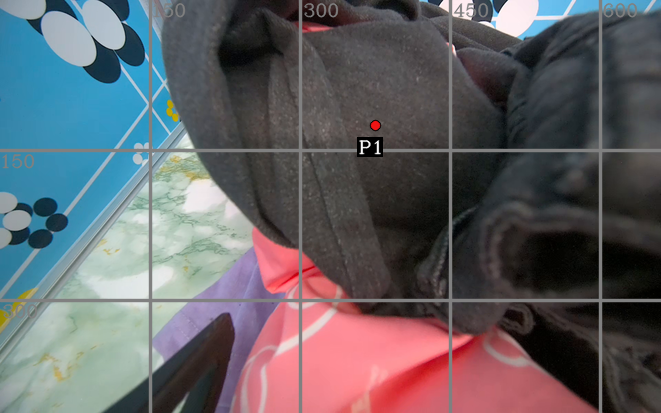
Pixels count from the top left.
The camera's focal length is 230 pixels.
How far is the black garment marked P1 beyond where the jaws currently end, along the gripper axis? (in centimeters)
0.9cm
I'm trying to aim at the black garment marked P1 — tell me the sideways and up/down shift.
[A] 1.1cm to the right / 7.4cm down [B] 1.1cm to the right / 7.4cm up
B
